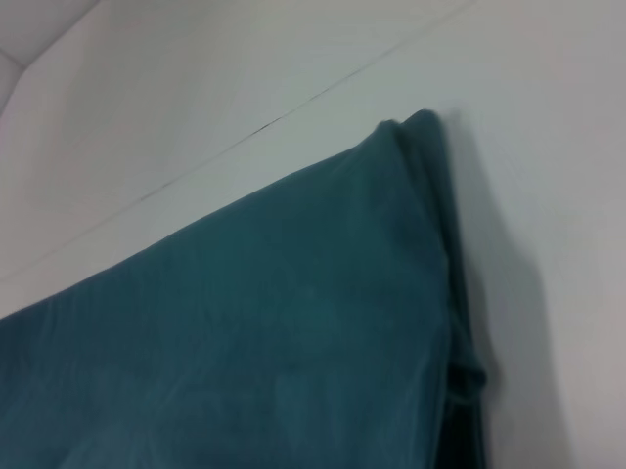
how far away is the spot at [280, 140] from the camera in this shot Approximately 42.6 centimeters.
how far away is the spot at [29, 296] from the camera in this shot Approximately 57.5 centimeters.
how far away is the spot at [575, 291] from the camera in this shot Approximately 23.3 centimeters.
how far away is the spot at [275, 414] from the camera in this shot Approximately 29.0 centimeters.
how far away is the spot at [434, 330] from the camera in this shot Approximately 24.6 centimeters.
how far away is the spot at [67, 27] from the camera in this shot Approximately 105.6 centimeters.
